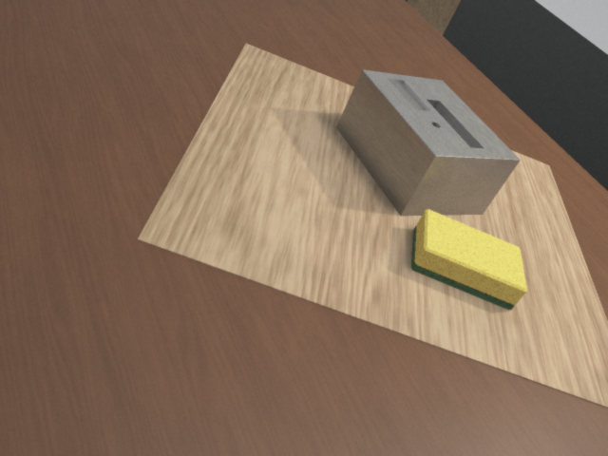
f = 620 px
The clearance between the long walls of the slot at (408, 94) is 2.1 cm.
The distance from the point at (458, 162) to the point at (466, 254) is 8.8 cm.
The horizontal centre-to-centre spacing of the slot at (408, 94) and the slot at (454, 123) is 5.4 cm.
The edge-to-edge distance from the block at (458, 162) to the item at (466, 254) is 1.8 cm.
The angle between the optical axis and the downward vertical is 54 deg.
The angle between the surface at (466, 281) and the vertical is 3 deg.
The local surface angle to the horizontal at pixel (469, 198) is 90 deg.
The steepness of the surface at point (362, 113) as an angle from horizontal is 90 deg.
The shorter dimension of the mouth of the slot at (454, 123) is 1.8 cm.
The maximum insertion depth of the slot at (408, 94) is 0.3 cm.
